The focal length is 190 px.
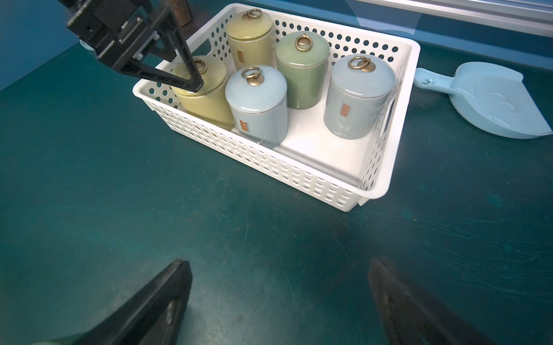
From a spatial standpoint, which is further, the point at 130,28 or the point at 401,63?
the point at 401,63

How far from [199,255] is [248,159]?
13.2cm

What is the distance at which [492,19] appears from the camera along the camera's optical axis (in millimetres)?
332

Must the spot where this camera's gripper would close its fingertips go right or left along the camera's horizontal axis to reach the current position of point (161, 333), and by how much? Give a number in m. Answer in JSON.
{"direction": "left", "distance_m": 0.051}

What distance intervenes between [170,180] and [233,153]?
0.11m

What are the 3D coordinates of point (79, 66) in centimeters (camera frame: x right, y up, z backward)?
(-45.3, 21.1, -44.5)

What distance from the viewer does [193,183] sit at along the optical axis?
0.29 meters

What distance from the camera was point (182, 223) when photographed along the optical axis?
0.26m

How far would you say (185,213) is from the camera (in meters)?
0.27

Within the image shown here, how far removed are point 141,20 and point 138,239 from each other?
23.5 cm

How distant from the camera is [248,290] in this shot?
223 millimetres

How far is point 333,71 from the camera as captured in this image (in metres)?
0.26

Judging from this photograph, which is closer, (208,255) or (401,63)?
(208,255)

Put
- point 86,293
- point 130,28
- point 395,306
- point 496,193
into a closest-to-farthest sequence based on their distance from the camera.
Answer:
point 395,306, point 130,28, point 86,293, point 496,193

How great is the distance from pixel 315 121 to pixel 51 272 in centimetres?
40.7

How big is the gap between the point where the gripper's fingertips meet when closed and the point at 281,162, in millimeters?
139

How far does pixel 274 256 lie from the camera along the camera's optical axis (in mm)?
239

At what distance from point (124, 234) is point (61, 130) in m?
0.25

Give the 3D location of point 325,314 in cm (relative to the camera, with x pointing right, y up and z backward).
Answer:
(5.3, -15.2, -21.0)

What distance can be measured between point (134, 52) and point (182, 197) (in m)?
0.18

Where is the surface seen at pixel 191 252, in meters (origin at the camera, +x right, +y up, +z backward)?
(-0.107, -0.104, -0.245)

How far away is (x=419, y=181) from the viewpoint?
0.910 ft

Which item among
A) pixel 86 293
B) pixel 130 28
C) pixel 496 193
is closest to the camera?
pixel 130 28

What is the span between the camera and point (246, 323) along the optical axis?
0.21m

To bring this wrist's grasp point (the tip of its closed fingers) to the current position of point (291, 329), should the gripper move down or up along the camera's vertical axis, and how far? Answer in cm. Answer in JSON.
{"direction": "down", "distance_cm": 11.2}

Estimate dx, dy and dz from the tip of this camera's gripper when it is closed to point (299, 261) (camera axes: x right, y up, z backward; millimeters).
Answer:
(23, -59, -141)

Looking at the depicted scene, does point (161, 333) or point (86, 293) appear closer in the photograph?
point (161, 333)
